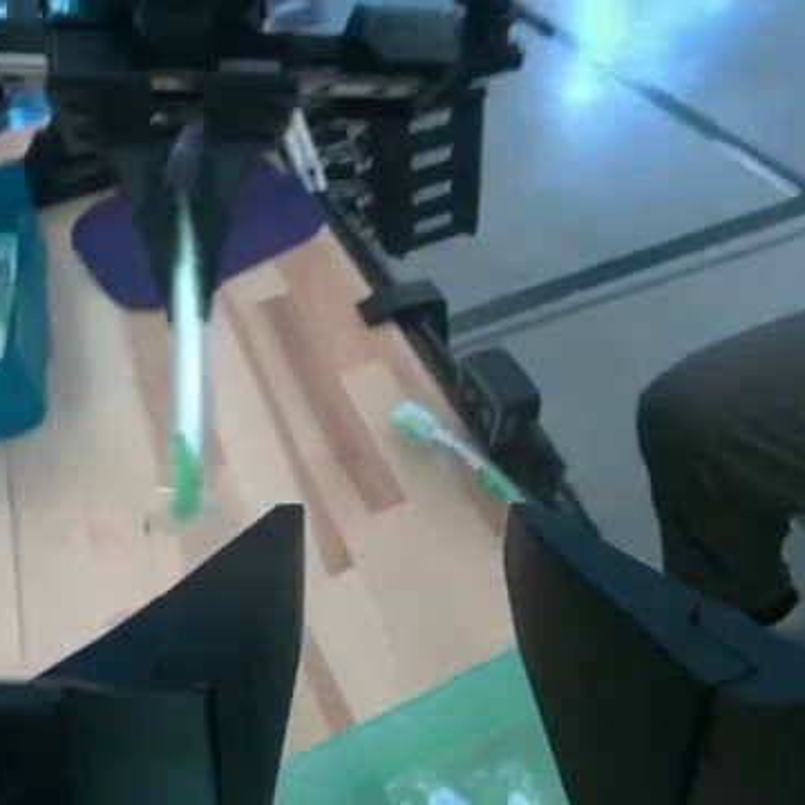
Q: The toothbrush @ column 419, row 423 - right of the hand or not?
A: yep
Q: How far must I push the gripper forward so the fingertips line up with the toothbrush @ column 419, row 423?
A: 0.310 metres
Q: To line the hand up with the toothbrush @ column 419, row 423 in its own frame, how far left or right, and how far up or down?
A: 0.029 metres right / 0.101 metres down
